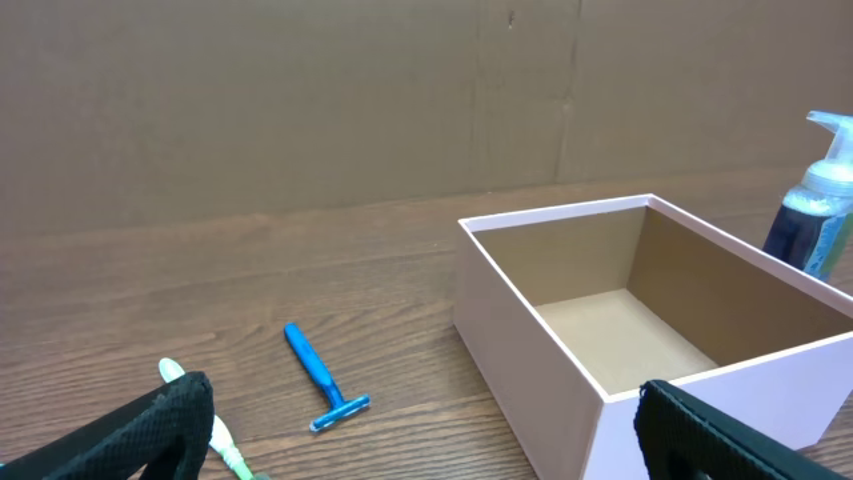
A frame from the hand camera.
What two moves in the plane normal to the approach direction would put the TCP in line with the toothbrush in inches?
5.0 inches to the left, 6.3 inches down
Does pointing the jaws straight at the blue razor require an upward or a downward shift in the gripper camera image?
Down
How far am I from the translucent bottle, measured at the fingertips in inches?
17.7 inches
What forward distance along the tool axis separates the fingertips from the blue razor in inches?
5.6 inches
I need to center on the blue razor. Shift left or right?
Left
